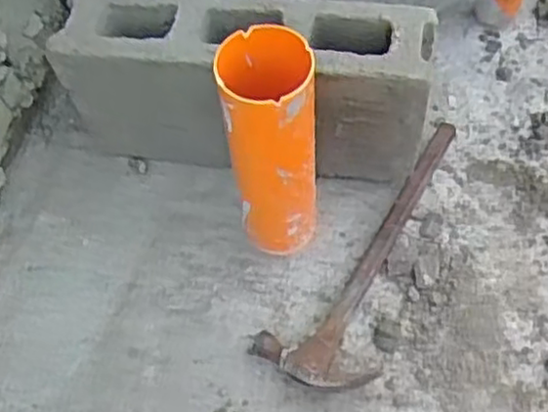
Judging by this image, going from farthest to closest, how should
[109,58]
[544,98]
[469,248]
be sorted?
1. [544,98]
2. [469,248]
3. [109,58]

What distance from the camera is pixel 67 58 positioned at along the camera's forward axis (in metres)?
0.747

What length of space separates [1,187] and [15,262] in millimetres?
92

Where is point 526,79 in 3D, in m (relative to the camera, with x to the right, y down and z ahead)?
(0.325, -0.162, 0.920)

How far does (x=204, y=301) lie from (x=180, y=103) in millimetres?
220

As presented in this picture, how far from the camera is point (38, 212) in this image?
87.9 cm

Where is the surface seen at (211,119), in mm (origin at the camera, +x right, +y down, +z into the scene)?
(-70, -96, 805)

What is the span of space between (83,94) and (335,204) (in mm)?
314

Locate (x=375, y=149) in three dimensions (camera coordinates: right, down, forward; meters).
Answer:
(0.112, -0.063, 0.794)

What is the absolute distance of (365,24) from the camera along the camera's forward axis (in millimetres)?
728

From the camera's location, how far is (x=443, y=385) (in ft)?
2.452

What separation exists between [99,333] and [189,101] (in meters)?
0.271

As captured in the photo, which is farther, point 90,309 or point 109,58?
point 90,309

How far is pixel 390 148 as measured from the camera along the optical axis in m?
0.787

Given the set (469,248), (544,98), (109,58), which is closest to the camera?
(109,58)

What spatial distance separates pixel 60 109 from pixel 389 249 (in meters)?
0.465

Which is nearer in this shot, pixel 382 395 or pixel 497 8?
pixel 382 395

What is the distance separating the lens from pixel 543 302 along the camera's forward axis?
78.9cm

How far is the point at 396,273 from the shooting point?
0.799m

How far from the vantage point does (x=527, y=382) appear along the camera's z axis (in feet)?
2.448

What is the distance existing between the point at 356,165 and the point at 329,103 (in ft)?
0.392

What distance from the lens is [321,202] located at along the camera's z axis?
858 millimetres

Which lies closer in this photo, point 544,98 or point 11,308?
point 11,308
